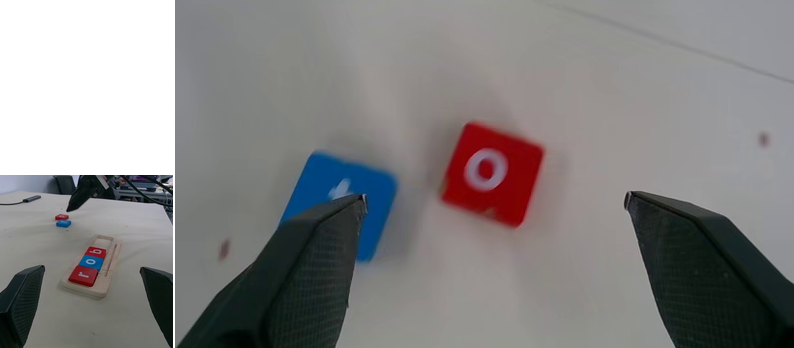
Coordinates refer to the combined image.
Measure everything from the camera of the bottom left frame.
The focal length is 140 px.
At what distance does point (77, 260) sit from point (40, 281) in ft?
0.50

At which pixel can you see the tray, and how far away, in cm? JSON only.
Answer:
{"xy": [111, 265], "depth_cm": 24.3}

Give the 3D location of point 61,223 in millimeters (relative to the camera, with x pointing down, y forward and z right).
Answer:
(-109, 401, -70)

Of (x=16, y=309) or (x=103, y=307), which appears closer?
(x=16, y=309)

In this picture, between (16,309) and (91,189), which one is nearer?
(16,309)

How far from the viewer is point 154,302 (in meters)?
0.09

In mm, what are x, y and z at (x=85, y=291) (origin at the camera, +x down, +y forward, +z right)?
(42, 194, -1)

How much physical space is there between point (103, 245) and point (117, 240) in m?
0.04

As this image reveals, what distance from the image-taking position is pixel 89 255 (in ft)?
0.83

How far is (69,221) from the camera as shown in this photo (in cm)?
41.5

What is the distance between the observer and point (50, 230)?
381 mm

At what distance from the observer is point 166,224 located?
1.518 feet

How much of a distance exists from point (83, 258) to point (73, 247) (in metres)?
0.08

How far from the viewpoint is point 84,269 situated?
0.711 ft

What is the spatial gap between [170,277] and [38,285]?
0.254 ft

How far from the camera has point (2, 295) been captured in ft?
0.20

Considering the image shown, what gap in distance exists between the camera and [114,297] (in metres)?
0.20
